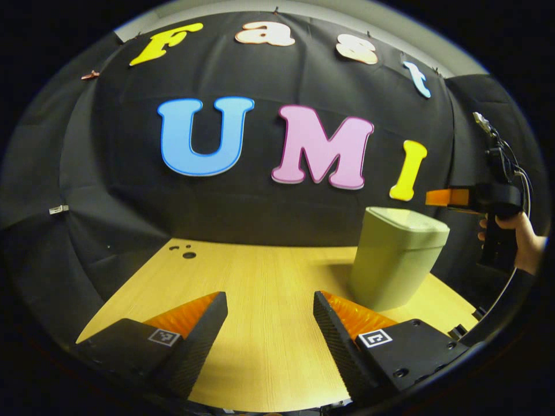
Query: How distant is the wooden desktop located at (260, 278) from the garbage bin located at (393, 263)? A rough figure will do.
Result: 40 cm
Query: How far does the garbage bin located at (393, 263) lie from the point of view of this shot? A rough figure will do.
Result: 34 cm
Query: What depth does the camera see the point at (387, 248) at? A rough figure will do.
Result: 37 cm
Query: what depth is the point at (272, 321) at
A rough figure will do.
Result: 37 cm
